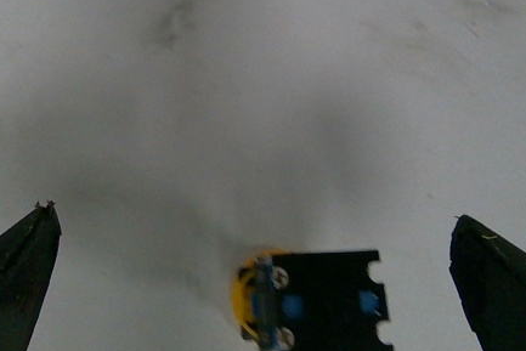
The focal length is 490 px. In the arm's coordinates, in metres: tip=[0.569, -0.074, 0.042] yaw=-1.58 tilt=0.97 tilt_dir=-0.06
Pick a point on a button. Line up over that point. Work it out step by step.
Button: pixel (294, 306)
Where the gripper would land: (199, 274)
Error right in the picture: about 0.020 m
Error up in the picture: about -0.017 m
Picture right, in the arm's axes = (cos(yaw), sin(yaw)) = (cos(-1.58), sin(-1.58)) = (-0.009, -1.000)
Picture up, in the arm's axes = (-sin(yaw), cos(yaw)) = (1.000, -0.009)
Move = error right * picture right + error up * picture up = 0.020 * (-0.009, -1.000) + (-0.017) * (1.000, -0.009) = (-0.017, -0.020) m
New position = tip + move = (0.569, -0.074) + (-0.017, -0.020) = (0.552, -0.094) m
Length of the move = sqrt((-0.017)^2 + (-0.020)^2) = 0.026 m
Lined up before moving (within 0.02 m)? 0.026 >= 0.02, so no
